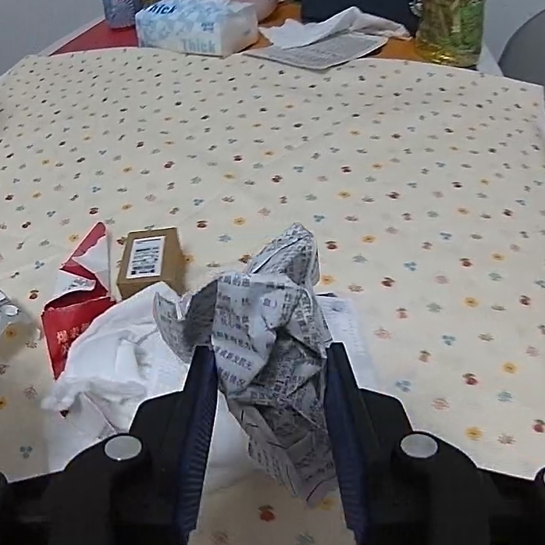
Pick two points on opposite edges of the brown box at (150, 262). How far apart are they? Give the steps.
True size ≈ 3.8 cm
Opposite edges: (119, 266), (183, 259)
Apparent size = √((183 - 119)² + (266 - 259)²) = 64 px
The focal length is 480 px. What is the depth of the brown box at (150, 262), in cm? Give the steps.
Distance = focal length · true size / apparent size = 480 · 3.8 / 64 = 28.5 cm
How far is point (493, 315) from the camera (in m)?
0.26
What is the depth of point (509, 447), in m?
0.20
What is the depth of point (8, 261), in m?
0.31
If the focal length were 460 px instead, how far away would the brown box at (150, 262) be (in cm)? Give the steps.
Distance = focal length · true size / apparent size = 460 · 3.8 / 64 = 27.3 cm
